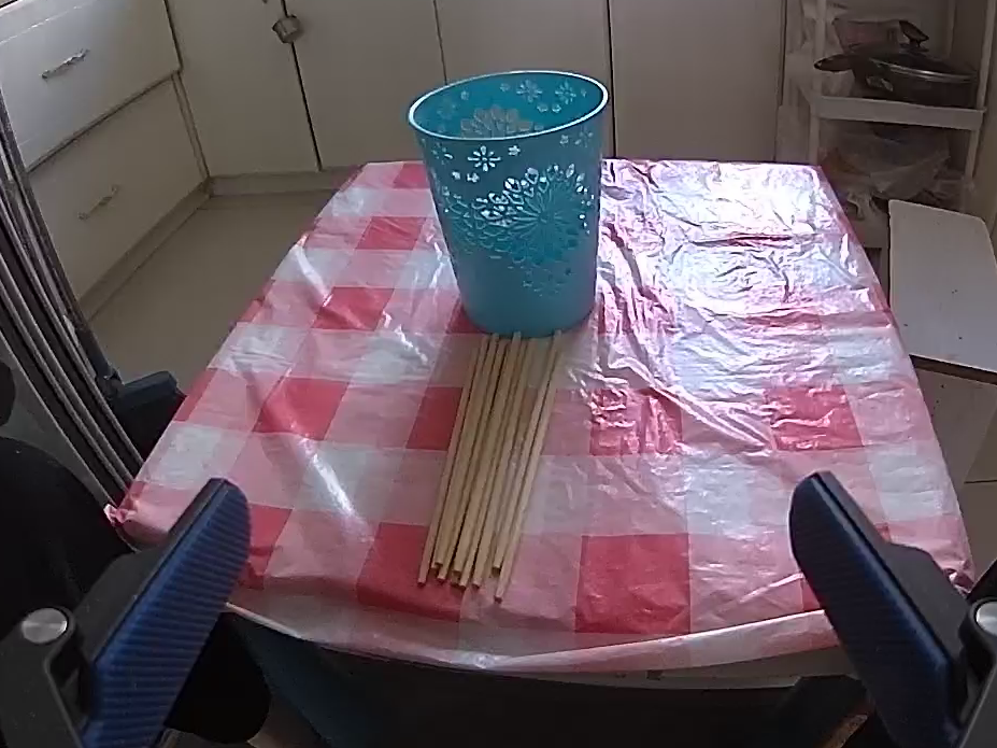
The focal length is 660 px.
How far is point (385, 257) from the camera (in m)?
0.57
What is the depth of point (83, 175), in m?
1.22
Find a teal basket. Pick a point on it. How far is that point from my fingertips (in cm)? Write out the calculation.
Where the fingertips would meet: at (525, 482), depth ≈ 12.9 cm
Teal basket: at (511, 144), depth ≈ 36.8 cm
Forward = object depth − fingertip depth = 36.8 − 12.9 = 23.9 cm
Right of the fingertips ≈ -0.6 cm
Down from the fingertips ≈ -12.4 cm
Total distance = √(forward² + right² + down²) = √(23.9² + (-0.6)² + (-12.4)²) = 26.9 cm
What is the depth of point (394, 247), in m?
0.59
